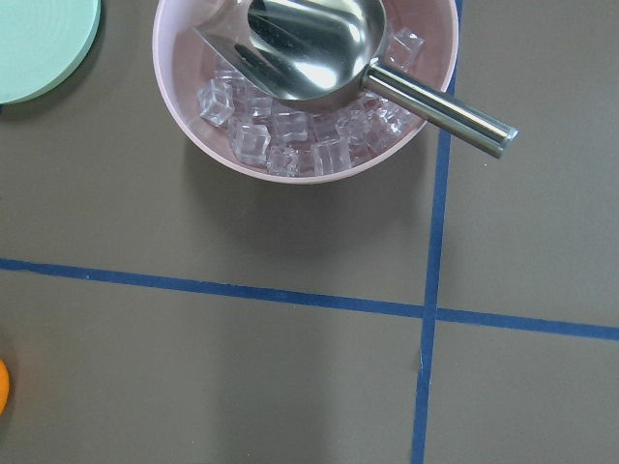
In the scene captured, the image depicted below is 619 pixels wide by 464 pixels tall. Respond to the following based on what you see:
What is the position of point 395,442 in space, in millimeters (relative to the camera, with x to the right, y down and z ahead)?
(66, 167, 352)

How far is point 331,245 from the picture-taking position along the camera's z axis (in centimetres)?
37.2

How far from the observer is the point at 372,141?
31.7 cm

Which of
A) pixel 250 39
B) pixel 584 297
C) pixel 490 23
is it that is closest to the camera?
pixel 250 39

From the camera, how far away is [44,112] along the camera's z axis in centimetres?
40.4

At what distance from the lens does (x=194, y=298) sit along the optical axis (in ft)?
1.232

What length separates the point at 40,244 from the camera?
391mm

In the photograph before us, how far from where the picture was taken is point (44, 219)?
1.289 feet

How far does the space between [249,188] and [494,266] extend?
0.696 feet

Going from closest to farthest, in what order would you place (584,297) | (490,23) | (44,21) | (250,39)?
(250,39), (584,297), (490,23), (44,21)

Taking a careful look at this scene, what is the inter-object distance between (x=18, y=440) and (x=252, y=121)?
13.02 inches

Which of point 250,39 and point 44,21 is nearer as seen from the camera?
point 250,39

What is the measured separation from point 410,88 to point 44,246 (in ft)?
1.091

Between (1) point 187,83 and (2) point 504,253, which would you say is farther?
(2) point 504,253

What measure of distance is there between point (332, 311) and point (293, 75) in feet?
0.607

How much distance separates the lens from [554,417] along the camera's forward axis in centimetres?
34.5

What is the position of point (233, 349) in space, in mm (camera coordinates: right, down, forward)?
(-64, 98, 369)

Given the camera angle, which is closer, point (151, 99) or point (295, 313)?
point (295, 313)

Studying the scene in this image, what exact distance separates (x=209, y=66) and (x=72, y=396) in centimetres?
29.5

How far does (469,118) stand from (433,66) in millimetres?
79

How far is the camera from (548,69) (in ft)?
1.227

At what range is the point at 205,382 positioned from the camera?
1.206ft

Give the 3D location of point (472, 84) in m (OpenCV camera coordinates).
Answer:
(0.136, -0.123, 0.377)
